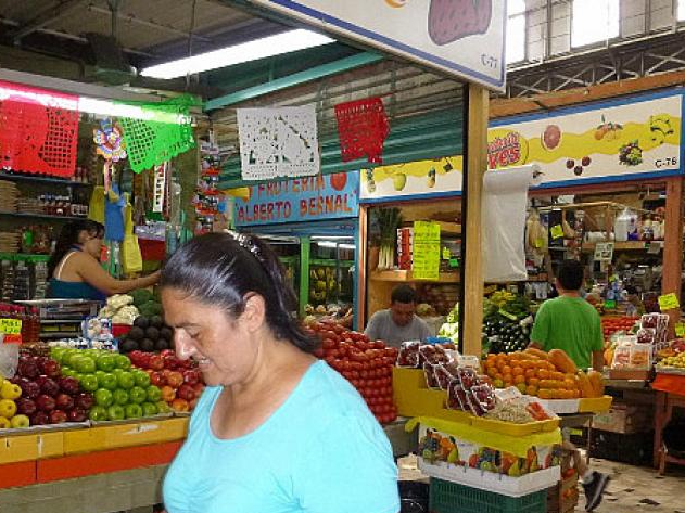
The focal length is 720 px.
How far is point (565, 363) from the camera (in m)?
5.20
